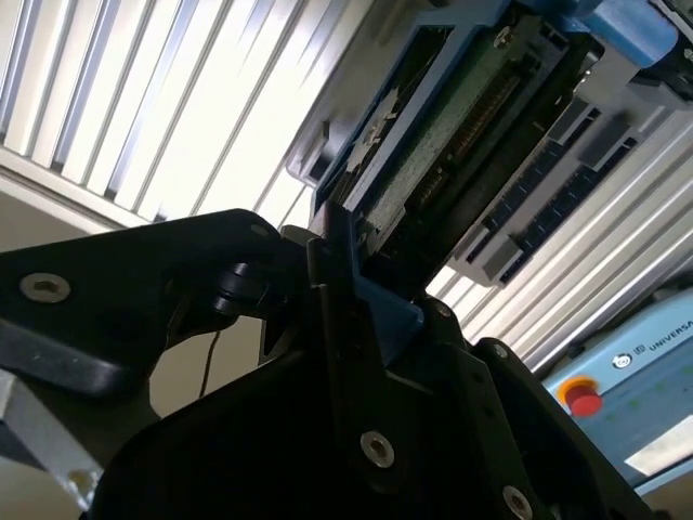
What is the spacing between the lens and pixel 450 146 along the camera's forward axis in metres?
0.125

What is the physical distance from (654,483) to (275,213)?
512mm

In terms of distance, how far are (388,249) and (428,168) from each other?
27 mm

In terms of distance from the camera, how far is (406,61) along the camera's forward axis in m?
0.189

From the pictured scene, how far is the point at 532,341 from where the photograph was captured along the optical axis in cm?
41.4

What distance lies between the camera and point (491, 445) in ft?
0.246

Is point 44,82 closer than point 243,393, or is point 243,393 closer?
point 243,393

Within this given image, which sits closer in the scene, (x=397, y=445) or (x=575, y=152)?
(x=397, y=445)

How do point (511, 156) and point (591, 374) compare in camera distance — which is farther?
point (591, 374)

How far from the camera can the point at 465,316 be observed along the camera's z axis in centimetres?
39.5

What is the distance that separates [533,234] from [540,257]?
0.149 feet

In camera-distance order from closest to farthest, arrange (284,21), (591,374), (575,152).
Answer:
(284,21)
(575,152)
(591,374)

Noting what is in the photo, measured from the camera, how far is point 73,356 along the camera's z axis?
62mm

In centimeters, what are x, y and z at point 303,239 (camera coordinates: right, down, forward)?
(-1.2, -0.5, 12.2)

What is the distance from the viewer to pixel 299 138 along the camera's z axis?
0.309 metres

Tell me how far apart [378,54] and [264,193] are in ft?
0.423

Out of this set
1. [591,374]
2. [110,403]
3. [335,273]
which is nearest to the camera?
[110,403]

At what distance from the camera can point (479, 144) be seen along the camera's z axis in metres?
0.124

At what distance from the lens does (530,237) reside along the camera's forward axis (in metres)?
0.334

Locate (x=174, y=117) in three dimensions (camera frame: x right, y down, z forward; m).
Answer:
(-0.121, -0.100, 0.301)

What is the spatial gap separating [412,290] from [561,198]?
24.1 centimetres

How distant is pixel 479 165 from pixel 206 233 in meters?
0.079

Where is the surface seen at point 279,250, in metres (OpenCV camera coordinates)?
(-0.017, -0.002, 0.108)
